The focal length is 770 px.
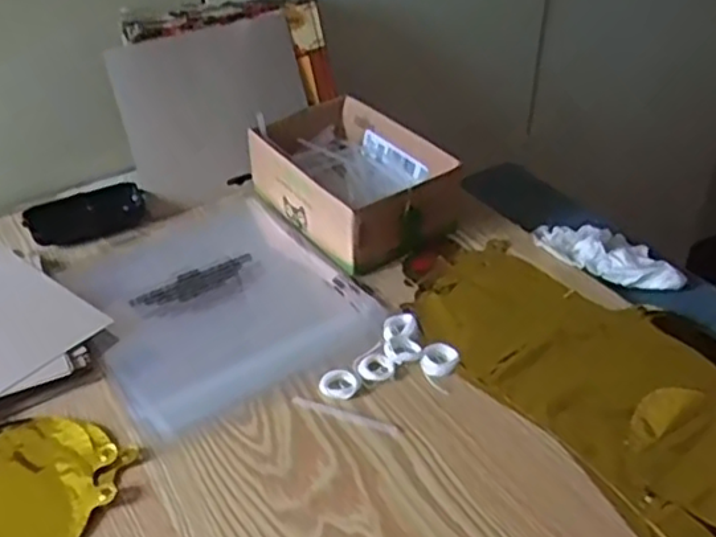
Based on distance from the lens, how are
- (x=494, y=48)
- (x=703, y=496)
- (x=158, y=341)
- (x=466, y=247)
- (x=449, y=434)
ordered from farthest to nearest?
(x=494, y=48), (x=466, y=247), (x=158, y=341), (x=449, y=434), (x=703, y=496)

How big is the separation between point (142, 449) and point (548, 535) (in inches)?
10.84

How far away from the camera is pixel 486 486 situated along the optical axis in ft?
1.660

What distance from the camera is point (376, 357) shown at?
0.593 m

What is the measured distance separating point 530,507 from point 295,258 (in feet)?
1.039

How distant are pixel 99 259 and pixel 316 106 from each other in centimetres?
27.8

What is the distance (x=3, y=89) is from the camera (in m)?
0.741

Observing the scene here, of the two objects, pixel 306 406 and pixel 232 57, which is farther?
pixel 232 57

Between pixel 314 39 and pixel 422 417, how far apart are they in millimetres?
464

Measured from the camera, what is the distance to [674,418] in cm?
55.0

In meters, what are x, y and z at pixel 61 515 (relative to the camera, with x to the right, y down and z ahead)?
(-0.189, 0.157, 0.487)

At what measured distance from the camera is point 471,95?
115.7 centimetres

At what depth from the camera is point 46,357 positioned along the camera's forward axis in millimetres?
599

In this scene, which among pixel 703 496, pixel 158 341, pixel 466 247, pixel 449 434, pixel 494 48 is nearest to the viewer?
pixel 703 496

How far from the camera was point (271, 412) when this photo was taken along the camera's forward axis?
0.561 meters

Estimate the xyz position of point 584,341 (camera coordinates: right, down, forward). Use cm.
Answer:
(18.0, 5.8, 61.7)

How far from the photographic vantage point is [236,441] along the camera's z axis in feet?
1.776

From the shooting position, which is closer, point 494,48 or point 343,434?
point 343,434

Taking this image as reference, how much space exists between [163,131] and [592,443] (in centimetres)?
49.8

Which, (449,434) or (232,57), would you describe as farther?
(232,57)

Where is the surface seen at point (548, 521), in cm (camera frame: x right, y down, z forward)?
(11.9, 15.8, 48.3)

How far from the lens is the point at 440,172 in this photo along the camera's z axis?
72.5 centimetres

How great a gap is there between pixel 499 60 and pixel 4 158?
27.03 inches
